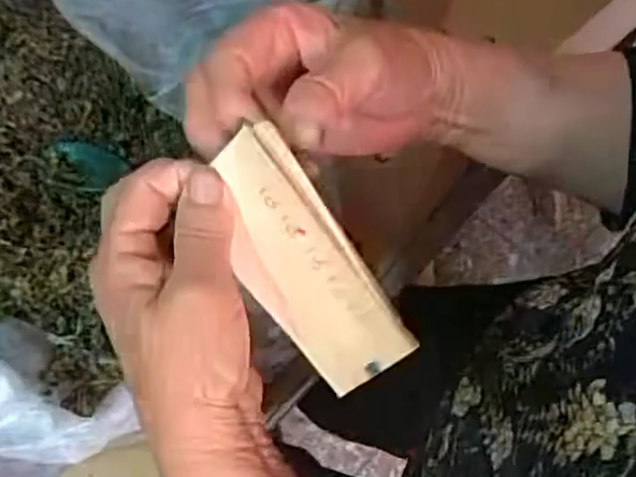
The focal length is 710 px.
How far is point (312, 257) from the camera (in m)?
0.287
